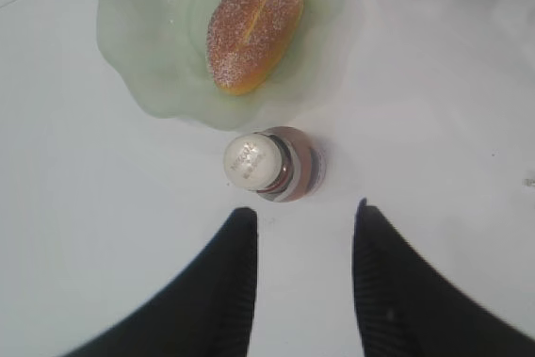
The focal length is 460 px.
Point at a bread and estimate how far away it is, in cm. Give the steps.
Pixel: (254, 21)
Endpoints: (215, 12), (287, 48)
Size in the image = sqrt((287 - 215)^2 + (48 - 12)^2) = 80 px
Actual size ≈ 6.7 cm
Distance from the camera = focal length * actual size / size in the image = 460 * 6.7 / 80 = 38.5 cm
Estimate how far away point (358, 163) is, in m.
0.411
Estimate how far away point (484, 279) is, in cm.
38.3
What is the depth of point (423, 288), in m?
0.081
